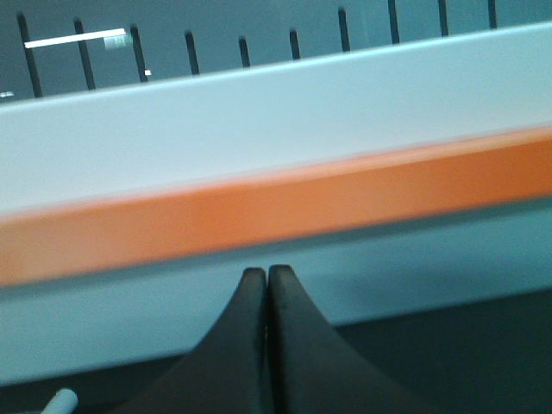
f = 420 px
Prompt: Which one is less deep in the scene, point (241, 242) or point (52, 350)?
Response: point (241, 242)

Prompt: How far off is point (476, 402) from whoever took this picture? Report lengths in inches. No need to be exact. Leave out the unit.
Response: 7

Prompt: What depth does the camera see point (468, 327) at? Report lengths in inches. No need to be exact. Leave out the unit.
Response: 8

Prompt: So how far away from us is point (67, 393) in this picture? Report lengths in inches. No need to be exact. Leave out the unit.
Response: 8

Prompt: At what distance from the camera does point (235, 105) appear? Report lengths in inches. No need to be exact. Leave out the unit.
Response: 7

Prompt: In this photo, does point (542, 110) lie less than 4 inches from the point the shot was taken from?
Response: no

